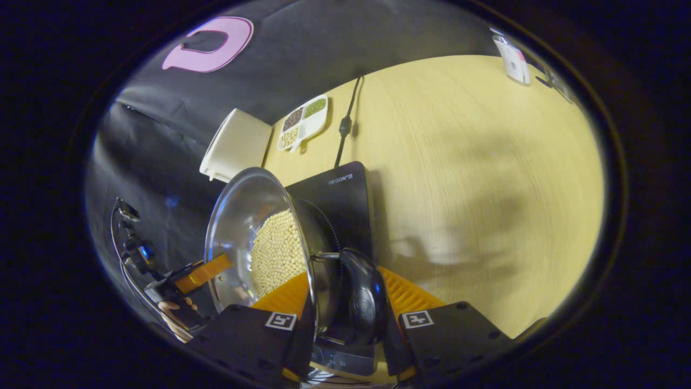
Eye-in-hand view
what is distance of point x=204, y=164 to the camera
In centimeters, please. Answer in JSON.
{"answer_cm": 32.5}
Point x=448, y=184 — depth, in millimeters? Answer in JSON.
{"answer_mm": 180}
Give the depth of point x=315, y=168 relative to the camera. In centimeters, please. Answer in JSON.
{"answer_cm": 31.5}
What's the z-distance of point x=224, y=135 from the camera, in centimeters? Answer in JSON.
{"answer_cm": 33.6}
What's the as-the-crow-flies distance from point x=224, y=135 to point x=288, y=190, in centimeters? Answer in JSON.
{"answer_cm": 29.2}
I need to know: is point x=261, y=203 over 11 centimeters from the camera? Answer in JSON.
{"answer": true}
